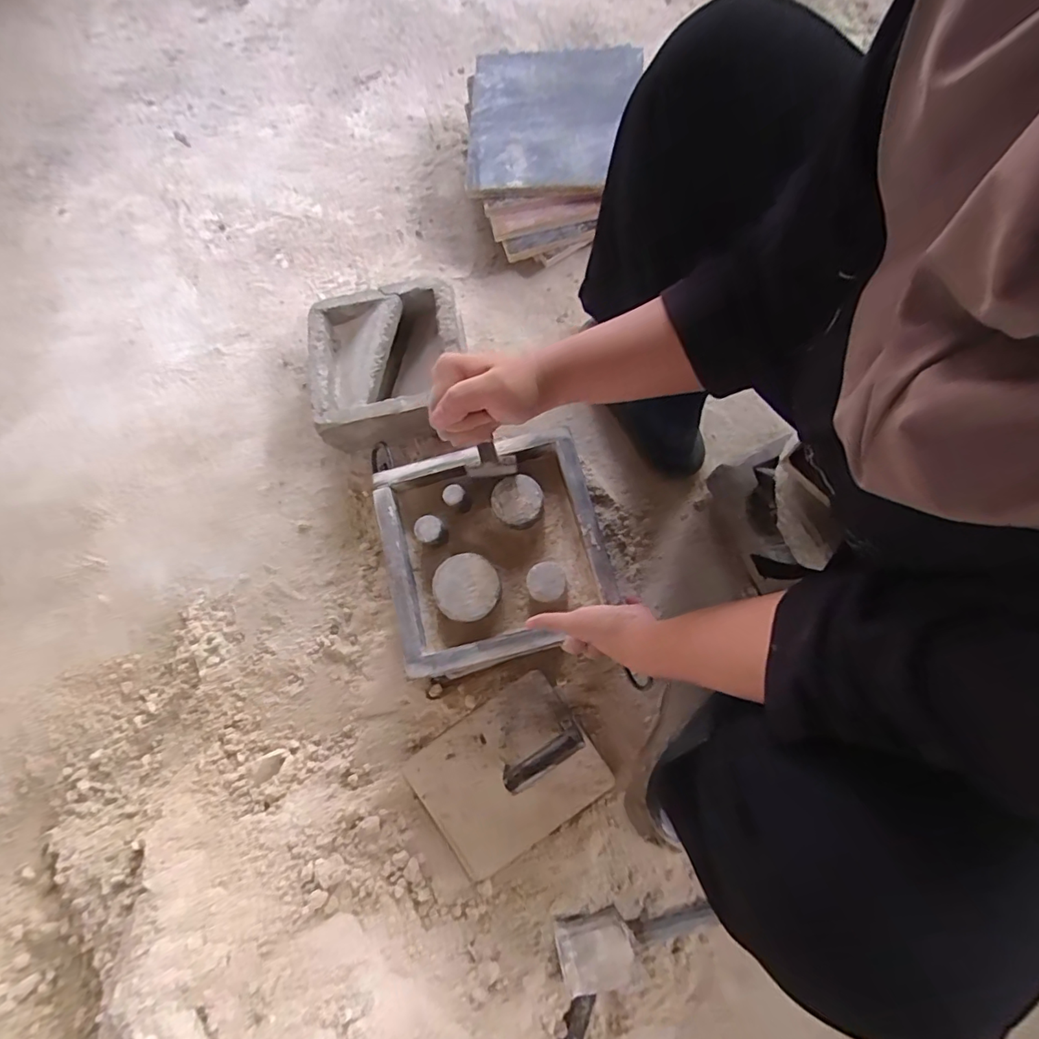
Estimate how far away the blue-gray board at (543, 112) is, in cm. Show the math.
Edge pixels: (469, 81), (637, 81)
Physical span: about 24.4 cm
Span in the image = 637 - 469 = 168 px
Focal length: about 520 px
Depth = focal length * physical span / span in the image = 520 * 24.4 / 168 = 75.5 cm
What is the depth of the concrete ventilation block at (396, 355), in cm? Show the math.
Edge pixels: (387, 285), (387, 445)
Physical span: about 22.5 cm
Span in the image = 445 - 285 = 160 px
Depth = focal length * physical span / span in the image = 520 * 22.5 / 160 = 73.1 cm
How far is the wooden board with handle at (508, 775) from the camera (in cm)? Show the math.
Edge pixels: (436, 828), (578, 724)
Physical span: about 20.4 cm
Span in the image = sqrt((578 - 436)^2 + (828 - 724)^2) = 176 px
Depth = focal length * physical span / span in the image = 520 * 20.4 / 176 = 60.3 cm
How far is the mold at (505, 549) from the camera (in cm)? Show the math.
Edge pixels: (386, 577), (602, 533)
Physical span: about 25.2 cm
Span in the image = sqrt((602 - 386)^2 + (577 - 533)^2) = 220 px
Depth = focal length * physical span / span in the image = 520 * 25.2 / 220 = 59.6 cm
